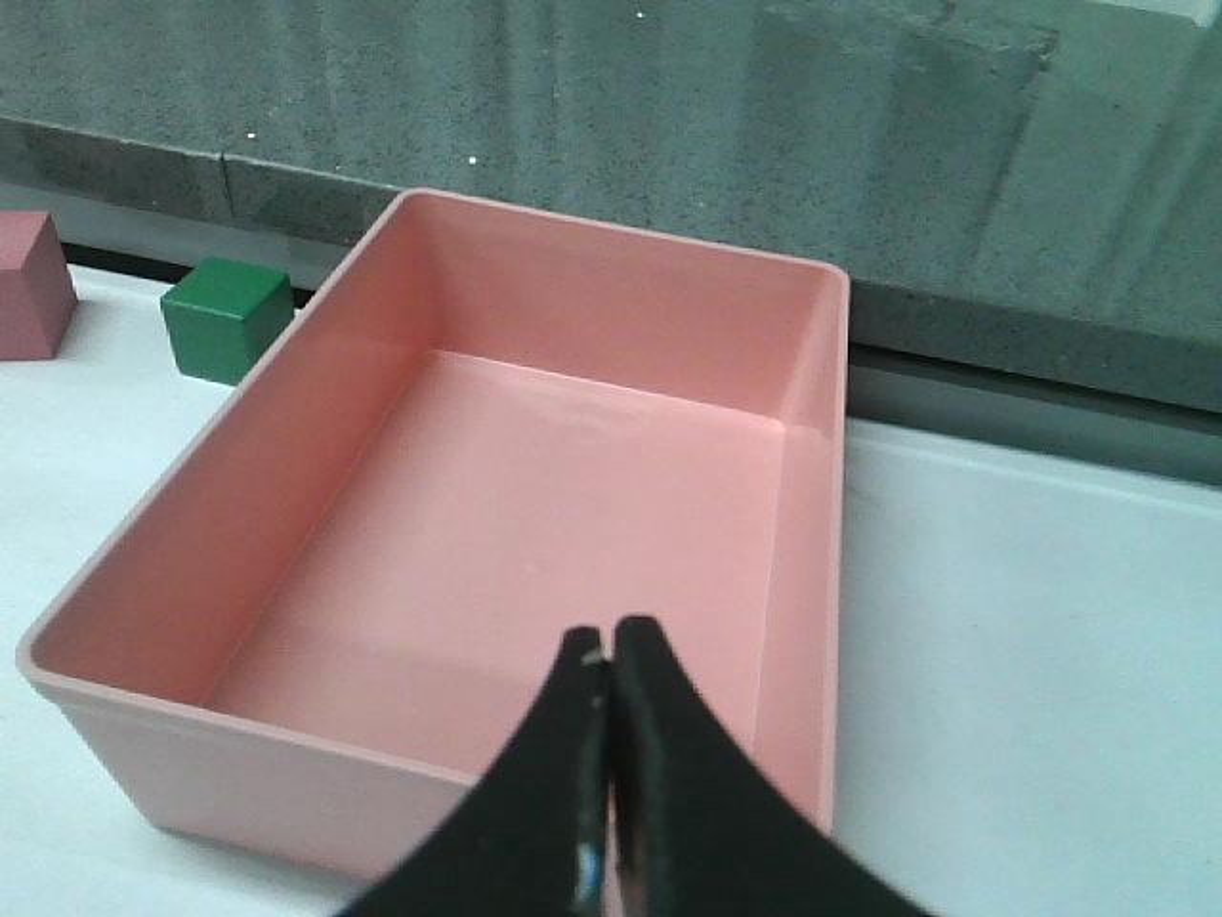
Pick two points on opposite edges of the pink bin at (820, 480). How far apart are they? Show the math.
Actual size: about 24.5 cm
Edges: (123, 525), (838, 547)
Apparent size = sqrt((838 - 123)^2 + (547 - 525)^2) = 715 px
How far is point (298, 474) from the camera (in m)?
0.416
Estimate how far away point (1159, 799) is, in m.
0.371
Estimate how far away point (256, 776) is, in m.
0.280
